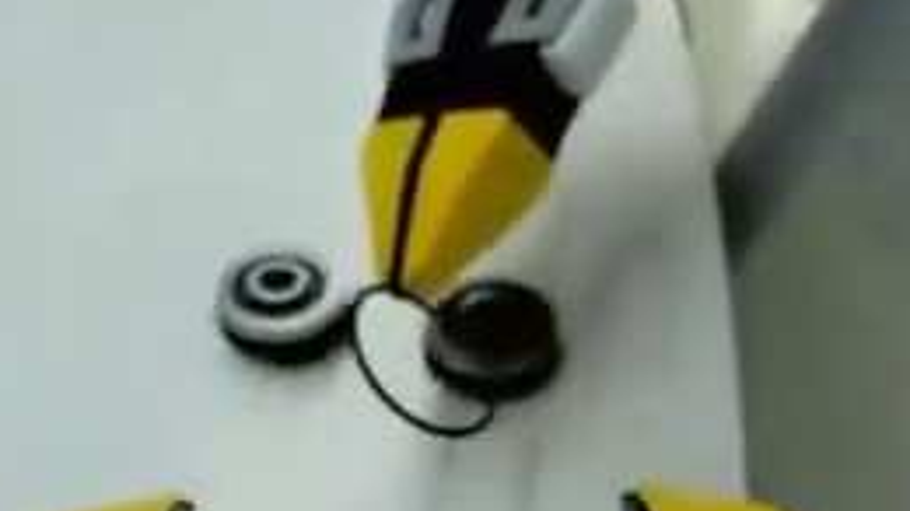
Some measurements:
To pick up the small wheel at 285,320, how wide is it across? 1.6in
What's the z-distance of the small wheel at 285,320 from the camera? 8.8in
